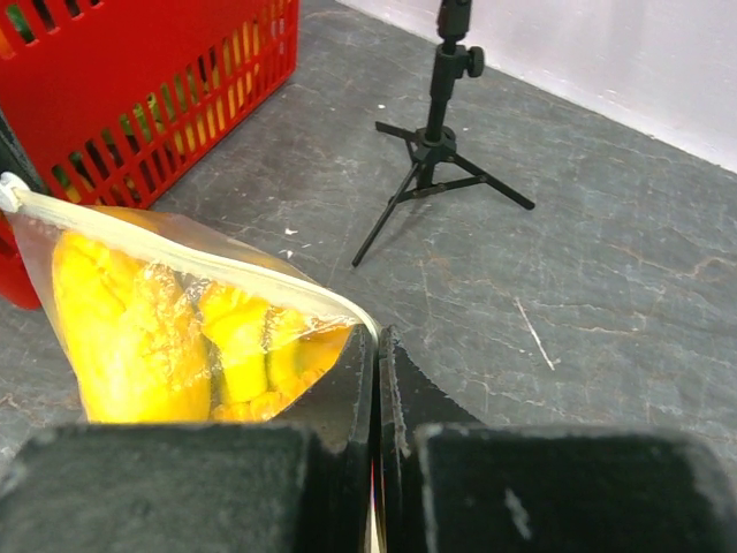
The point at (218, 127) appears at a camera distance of 493 mm.
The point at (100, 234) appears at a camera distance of 187 mm.
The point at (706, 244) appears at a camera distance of 466 mm.
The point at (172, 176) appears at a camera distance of 464 mm.
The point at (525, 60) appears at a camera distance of 607 mm.
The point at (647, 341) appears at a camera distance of 405 mm.
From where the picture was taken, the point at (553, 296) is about 426 mm away.
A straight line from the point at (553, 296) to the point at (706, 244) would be 176 mm long.
